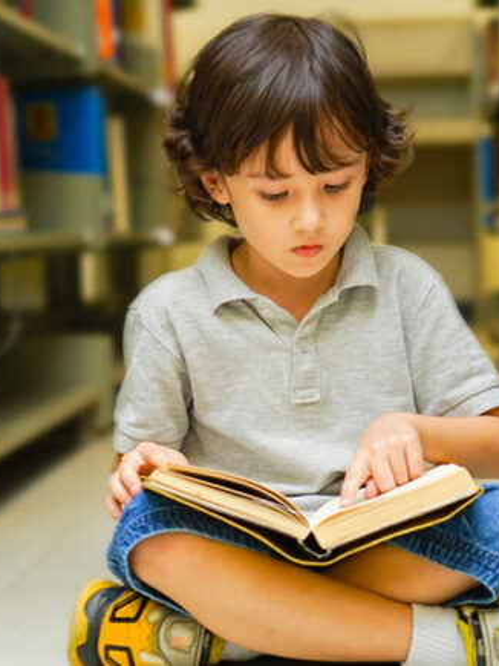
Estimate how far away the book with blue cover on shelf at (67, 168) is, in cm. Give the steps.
Opposite edges: (59, 88), (66, 232)
Actual span ≈ 33.8 cm
Apparent span = √((66 - 59)² + (232 - 88)²) = 144 px
Focal length ≈ 1020 px
Distance from the camera = focal length · actual span / apparent span = 1020 · 33.8 / 144 = 239.4 cm
